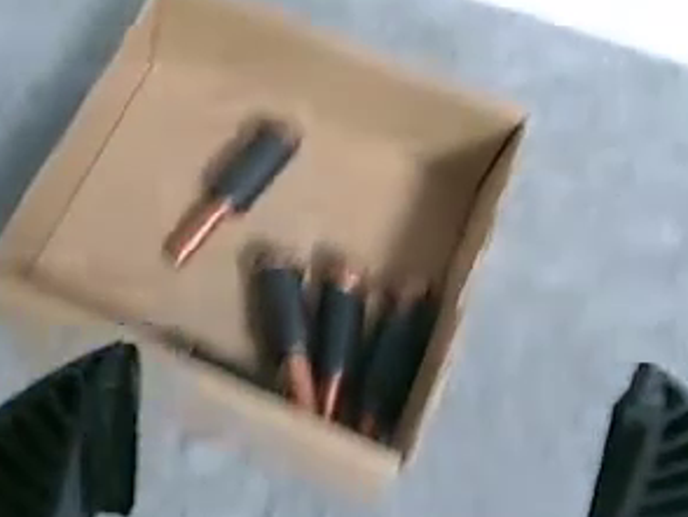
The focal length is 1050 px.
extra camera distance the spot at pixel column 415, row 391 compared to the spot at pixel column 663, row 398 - 26.2 cm
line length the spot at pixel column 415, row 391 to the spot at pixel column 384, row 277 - 5.6 cm
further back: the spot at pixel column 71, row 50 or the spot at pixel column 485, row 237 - the spot at pixel column 71, row 50
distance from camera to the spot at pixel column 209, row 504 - 37.2 cm
